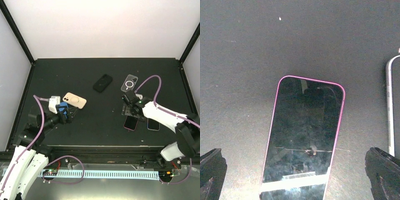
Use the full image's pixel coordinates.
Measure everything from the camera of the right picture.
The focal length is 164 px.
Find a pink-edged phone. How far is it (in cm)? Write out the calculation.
Position in the image: (305, 133)
Endpoints: (269, 136), (335, 148)
Size in pixels = √((335 − 269)² + (148 − 136)²) = 67 px
Physical size ≈ 7.4 cm
Depth = focal length × physical size / size in pixels = 164 × 7.4 / 67 = 18.1 cm
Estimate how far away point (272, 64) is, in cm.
18.6
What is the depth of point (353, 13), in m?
0.178
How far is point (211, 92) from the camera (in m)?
0.192
